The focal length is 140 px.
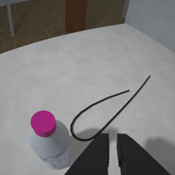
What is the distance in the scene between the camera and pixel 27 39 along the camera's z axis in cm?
191.5

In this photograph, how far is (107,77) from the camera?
43.3 cm

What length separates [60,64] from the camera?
45.7 cm

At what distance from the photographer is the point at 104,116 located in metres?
0.34

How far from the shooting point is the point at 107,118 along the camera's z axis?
335 mm

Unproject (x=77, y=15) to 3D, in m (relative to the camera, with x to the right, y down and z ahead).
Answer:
(-0.148, -0.952, 1.748)

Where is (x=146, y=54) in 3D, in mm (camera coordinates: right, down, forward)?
(245, -138, 554)

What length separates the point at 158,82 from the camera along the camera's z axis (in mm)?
439

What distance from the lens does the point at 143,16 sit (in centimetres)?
66.0

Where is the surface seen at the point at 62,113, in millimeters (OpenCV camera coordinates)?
(-60, 61, 334)

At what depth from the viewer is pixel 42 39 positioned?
1946mm

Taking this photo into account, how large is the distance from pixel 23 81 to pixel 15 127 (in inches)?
5.80

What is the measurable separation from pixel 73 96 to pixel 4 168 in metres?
0.24

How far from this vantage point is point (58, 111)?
0.34m
